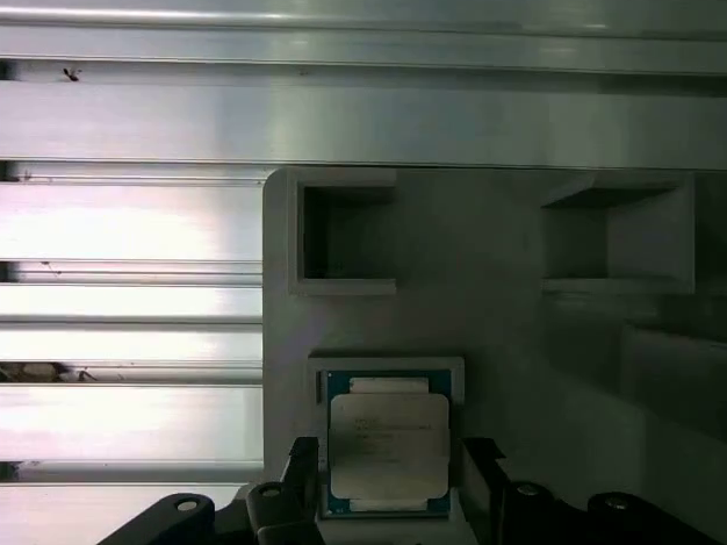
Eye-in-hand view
I need to know: is the cpu located at [387, 447] over 10 centimetres from the camera?
A: No
B: Yes
B
Is the camera more than 9.6 centimetres away from the surface at [103, 530]?
A: Yes
B: No
A
Distance of the surface at [238, 78] from the lens?
A: 33.7 centimetres
B: 17.9 centimetres
B
how far is the cpu located at [387, 447] from the surface at [238, 78] in real life
A: 7.8 centimetres
B: 15.0 centimetres
B
How far away from the viewer does the surface at [142, 23] sit?
A: 17.8 centimetres
B: 8.7 centimetres
A
What's the depth of the surface at [414, 65] in this frame?
A: 11.0 centimetres
B: 29.6 centimetres
C: 18.0 centimetres
C
How much is the distance from the surface at [414, 65] to the surface at [568, 158]?
A: 7.1 centimetres
B: 14.5 centimetres
A
